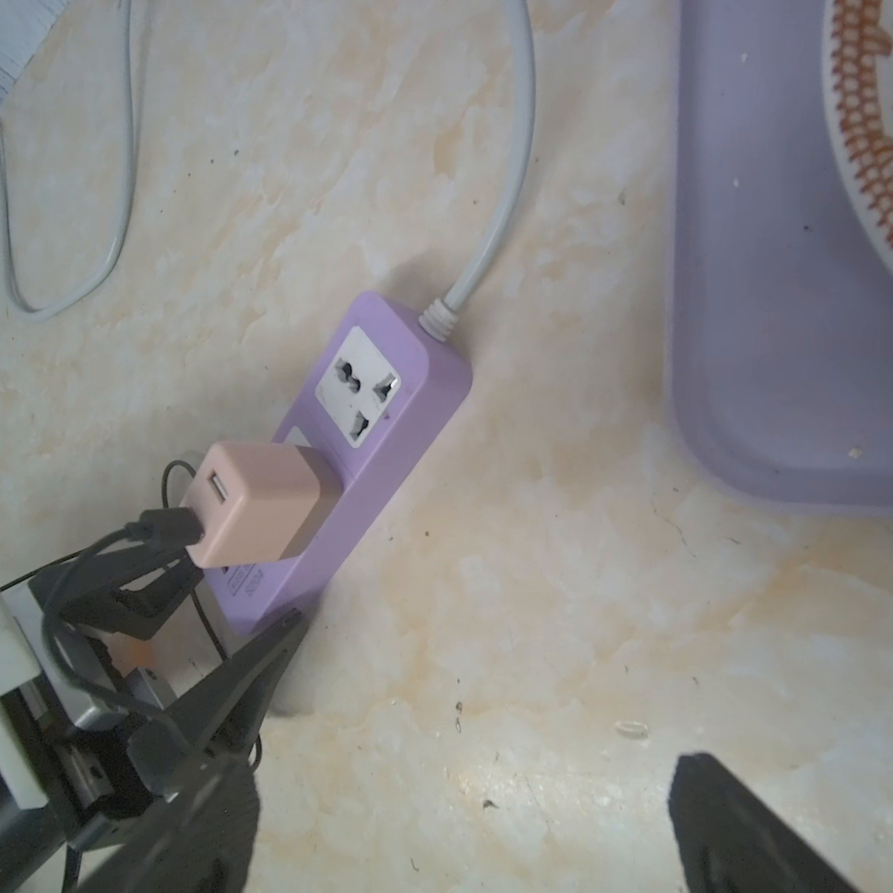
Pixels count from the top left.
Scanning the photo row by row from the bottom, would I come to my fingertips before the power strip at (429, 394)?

Yes.

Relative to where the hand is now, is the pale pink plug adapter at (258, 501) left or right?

I'd say left.

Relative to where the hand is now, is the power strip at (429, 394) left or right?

I'd say left.

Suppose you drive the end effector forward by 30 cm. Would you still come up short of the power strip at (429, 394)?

No.

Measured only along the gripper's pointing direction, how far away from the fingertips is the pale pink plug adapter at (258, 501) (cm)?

Something like 8.4 cm.

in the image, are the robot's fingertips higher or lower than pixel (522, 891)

The robot's fingertips are higher in the image.

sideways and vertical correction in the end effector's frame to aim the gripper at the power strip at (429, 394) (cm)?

It's 1.4 cm to the left and 2.7 cm up in the gripper's frame.

